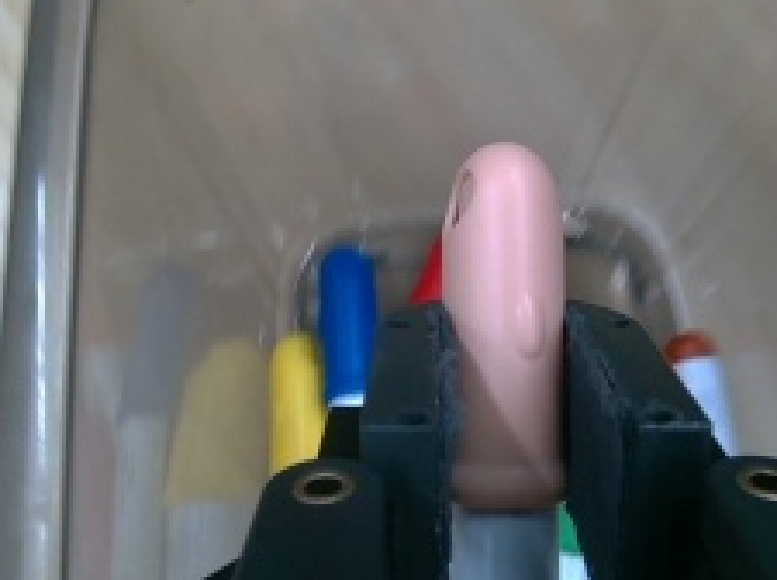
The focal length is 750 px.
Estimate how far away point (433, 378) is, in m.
0.085
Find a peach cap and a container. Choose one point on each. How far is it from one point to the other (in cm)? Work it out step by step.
Peach cap: at (509, 295), depth ~ 10.3 cm
Container: at (39, 243), depth ~ 10.3 cm
Gap across the image ~ 6.5 cm
Depth gap = 10.3 - 10.3 = 0.0 cm
Total distance = sqrt(gap across the image**2 + depth gap**2) = sqrt(6.5**2 + 0.0**2) = 6.5 cm
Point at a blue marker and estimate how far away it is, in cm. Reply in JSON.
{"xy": [347, 319], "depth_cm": 20.4}
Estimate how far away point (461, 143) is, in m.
0.258
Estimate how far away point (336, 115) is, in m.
0.261
